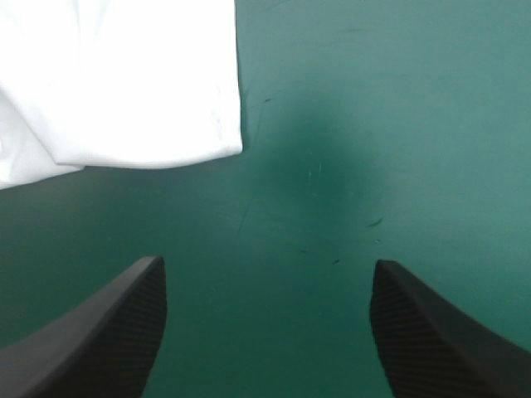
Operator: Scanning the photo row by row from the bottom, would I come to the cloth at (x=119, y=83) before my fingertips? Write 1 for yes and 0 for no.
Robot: 0
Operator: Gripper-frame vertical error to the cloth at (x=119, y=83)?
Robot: up: 44 mm
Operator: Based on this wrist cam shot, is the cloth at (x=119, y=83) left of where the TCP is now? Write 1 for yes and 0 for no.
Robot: 1
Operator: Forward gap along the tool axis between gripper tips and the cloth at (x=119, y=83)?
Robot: 121 mm
